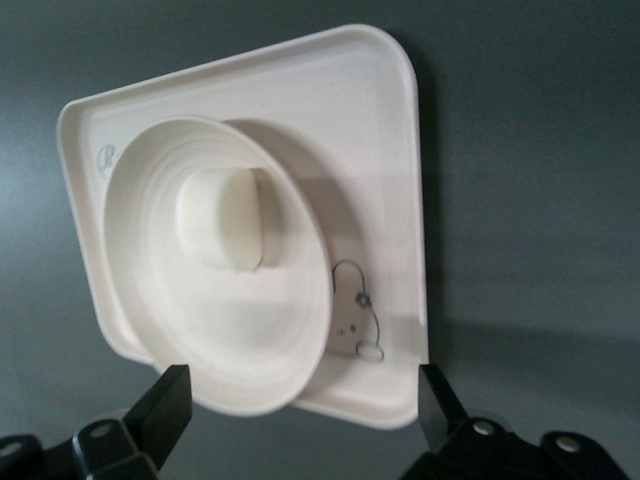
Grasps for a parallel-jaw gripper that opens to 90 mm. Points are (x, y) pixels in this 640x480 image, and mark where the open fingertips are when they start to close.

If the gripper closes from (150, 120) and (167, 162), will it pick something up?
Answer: Yes

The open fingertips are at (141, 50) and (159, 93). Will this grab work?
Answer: No

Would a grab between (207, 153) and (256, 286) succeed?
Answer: Yes

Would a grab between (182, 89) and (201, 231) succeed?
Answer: No

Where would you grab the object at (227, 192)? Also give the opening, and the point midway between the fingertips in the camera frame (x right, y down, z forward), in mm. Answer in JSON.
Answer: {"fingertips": [[225, 148], [237, 279]], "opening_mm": 82, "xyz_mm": [-56, -15, 239]}

